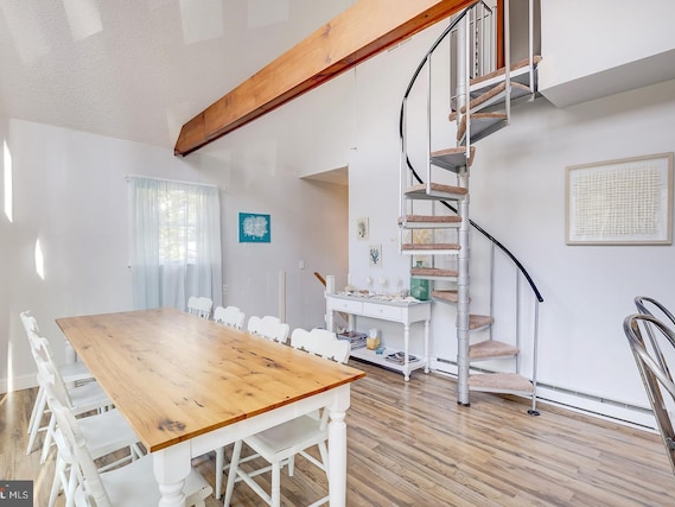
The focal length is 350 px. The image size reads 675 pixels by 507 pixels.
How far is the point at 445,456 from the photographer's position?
2177mm

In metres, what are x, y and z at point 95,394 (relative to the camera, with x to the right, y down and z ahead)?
(-1.41, 0.82, 2.03)

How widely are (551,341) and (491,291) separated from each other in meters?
0.62

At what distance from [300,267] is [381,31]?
3815 millimetres

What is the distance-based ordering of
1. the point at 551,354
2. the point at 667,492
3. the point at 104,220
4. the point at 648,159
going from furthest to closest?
the point at 104,220
the point at 551,354
the point at 648,159
the point at 667,492

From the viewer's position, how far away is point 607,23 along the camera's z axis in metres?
2.16

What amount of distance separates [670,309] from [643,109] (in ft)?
4.63

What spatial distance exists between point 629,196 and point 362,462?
8.62 ft

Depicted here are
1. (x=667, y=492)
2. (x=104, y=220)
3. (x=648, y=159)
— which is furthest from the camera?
(x=104, y=220)

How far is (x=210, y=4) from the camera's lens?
2.52 m

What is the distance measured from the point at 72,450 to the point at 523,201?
3.38 metres

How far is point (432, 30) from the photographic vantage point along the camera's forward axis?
3.68 m

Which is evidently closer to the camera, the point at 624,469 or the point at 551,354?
the point at 624,469

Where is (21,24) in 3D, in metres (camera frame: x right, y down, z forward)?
(-2.09, -1.51, 2.29)

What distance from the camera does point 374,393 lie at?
3.14 meters

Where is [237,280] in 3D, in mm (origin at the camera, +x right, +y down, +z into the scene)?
(-1310, 358, 4608)

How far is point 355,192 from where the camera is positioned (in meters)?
4.47

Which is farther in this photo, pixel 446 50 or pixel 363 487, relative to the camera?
pixel 446 50

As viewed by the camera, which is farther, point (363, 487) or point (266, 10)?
point (266, 10)

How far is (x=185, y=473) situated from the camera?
40.5 inches

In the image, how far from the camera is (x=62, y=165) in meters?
3.33

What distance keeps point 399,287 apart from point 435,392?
1.26 metres

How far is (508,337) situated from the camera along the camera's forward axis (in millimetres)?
3245
